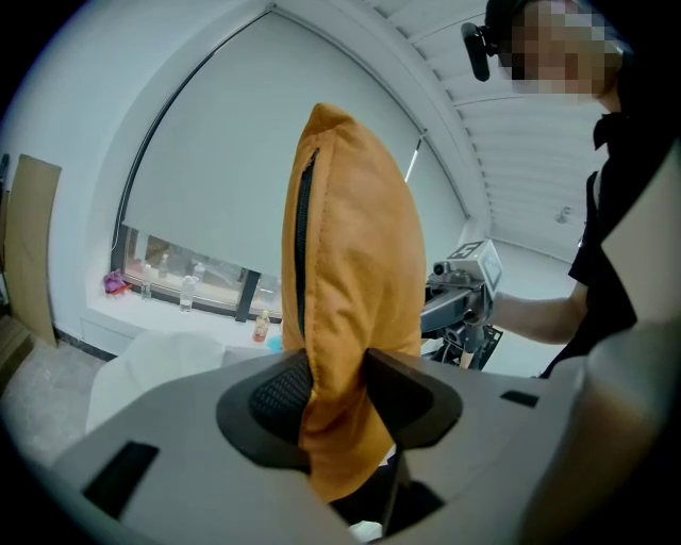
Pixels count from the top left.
Estimate the distance between the camera and the surface at (387,142).
Answer: Somewhere near 42.5 inches.
Less than 5 inches between the lens and the orange cushion located at (351,299)? Reply YES or NO.
Answer: YES.
Camera-to-surface at (442,248) range?
Answer: Around 76.5 inches.
